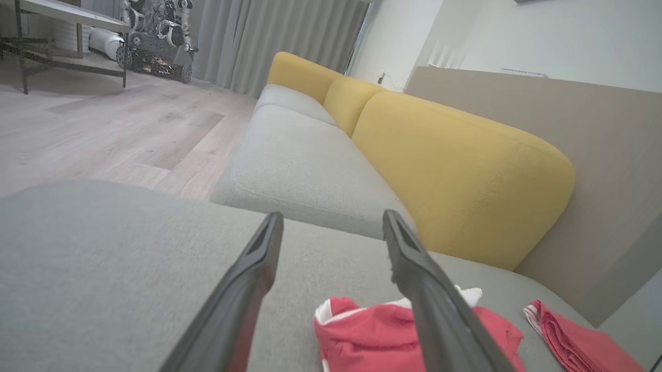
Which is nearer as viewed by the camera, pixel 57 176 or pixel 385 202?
pixel 385 202

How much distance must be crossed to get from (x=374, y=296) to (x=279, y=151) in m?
0.558

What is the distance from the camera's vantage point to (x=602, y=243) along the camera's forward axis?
611 mm

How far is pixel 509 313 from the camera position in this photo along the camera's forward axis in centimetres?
41.6

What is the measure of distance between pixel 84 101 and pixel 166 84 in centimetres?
110.6

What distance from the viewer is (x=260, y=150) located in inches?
29.41

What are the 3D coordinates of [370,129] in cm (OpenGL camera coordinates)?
(21.6, 36.5, -137.2)

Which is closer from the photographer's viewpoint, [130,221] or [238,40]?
[130,221]

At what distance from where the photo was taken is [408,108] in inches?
42.70

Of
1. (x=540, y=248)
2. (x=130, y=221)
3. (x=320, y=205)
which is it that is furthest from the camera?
(x=540, y=248)

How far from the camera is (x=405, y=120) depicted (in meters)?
1.054

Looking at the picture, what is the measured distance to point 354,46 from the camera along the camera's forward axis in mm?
3348

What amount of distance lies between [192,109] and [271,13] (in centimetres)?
187.5

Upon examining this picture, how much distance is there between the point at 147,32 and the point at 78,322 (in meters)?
3.458

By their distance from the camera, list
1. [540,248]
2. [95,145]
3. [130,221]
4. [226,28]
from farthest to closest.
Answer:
[226,28] → [95,145] → [540,248] → [130,221]

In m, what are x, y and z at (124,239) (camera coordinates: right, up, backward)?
(-0.239, -0.049, -0.287)

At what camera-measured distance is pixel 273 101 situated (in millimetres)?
1647

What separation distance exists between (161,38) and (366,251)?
10.662 ft

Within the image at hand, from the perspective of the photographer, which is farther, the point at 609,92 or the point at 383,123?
the point at 383,123

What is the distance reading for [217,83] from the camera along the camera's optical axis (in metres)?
3.265

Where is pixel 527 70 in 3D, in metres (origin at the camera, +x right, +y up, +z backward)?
(0.975, 0.633, -1.214)

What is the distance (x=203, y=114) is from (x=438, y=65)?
1775 mm

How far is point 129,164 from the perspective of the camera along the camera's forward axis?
3.483 feet
